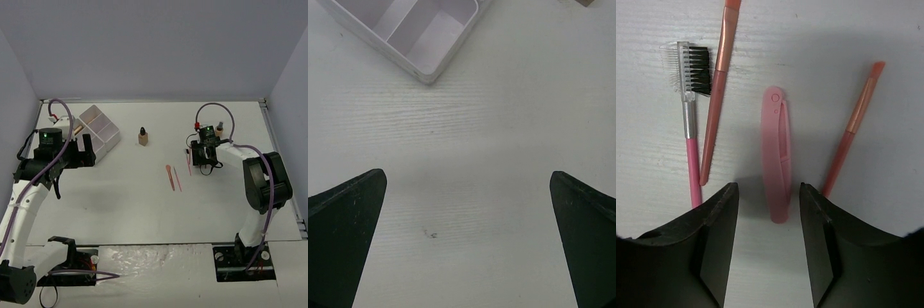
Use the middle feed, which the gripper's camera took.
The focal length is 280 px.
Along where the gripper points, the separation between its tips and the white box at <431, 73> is 15.1 cm.
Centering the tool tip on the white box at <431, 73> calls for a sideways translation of 4.3 cm left.
